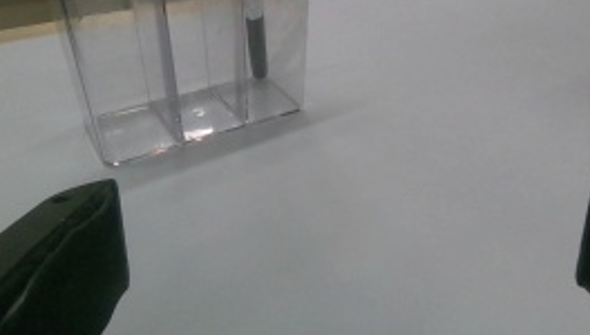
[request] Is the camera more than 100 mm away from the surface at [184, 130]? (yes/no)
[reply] Yes.
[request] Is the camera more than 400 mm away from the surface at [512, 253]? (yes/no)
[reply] No.
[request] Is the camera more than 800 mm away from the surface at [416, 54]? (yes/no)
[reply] No.
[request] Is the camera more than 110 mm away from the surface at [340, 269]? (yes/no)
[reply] Yes.
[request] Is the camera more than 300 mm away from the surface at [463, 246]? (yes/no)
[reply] No.
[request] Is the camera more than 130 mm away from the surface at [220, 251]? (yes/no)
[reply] Yes.
